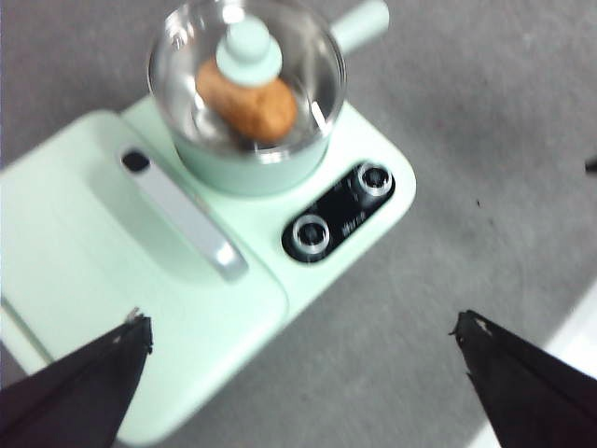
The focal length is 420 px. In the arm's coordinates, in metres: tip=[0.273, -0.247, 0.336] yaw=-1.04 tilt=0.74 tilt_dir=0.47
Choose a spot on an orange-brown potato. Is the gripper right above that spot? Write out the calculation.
Orange-brown potato: pixel (252, 105)
Spot straight below the gripper: (289, 375)
Error right in the image ≈ -0.036 m
Error up in the image ≈ 0.196 m
Image right, in the arm's axes = (cos(yaw), sin(yaw)) = (cos(-1.04), sin(-1.04)) = (0.506, -0.862)
Image up, in the arm's axes = (-sin(yaw), cos(yaw)) = (0.862, 0.506)
Move = error right × image right + error up × image up = -0.036 × (0.506, -0.862) + 0.196 × (0.862, 0.506) = (0.151, 0.130) m
Target = tip + move = (0.273, -0.247) + (0.151, 0.130) = (0.424, -0.117) m
Length of the move = √(0.151² + 0.130²) = 0.199 m
Lined up (within 0.02 m)? 0.199 ≥ 0.02, so no
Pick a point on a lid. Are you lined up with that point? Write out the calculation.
Lid: pixel (187, 47)
Spot straight below the gripper: (289, 375)
Error right in the image ≈ -0.090 m
Error up in the image ≈ 0.244 m
Image right, in the arm's axes = (cos(yaw), sin(yaw)) = (cos(-1.04), sin(-1.04)) = (0.506, -0.862)
Image up, in the arm's axes = (-sin(yaw), cos(yaw)) = (0.862, 0.506)
Move = error right × image right + error up × image up = -0.090 × (0.506, -0.862) + 0.244 × (0.862, 0.506) = (0.165, 0.201) m
Target = tip + move = (0.273, -0.247) + (0.165, 0.201) = (0.438, -0.046) m
Length of the move = √(0.165² + 0.201²) = 0.260 m
Lined up (within 0.02 m)? 0.260 ≥ 0.02, so no
